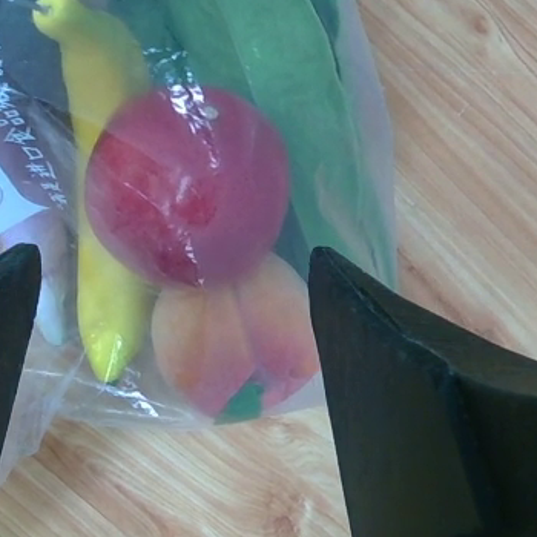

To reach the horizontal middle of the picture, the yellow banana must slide right.
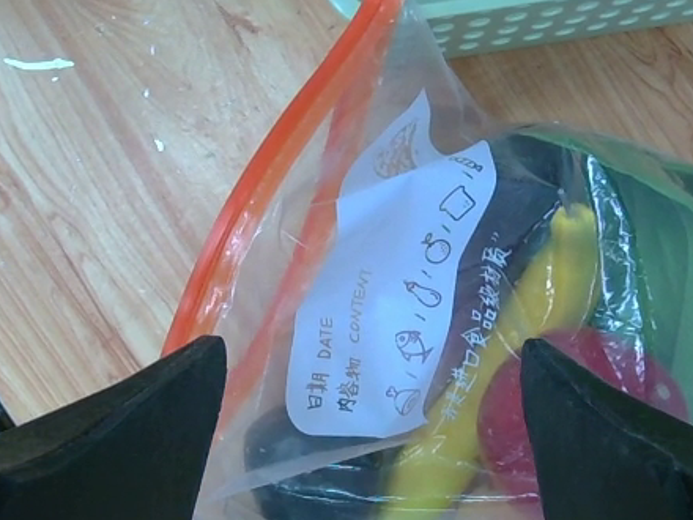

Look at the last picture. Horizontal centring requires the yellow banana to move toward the left.
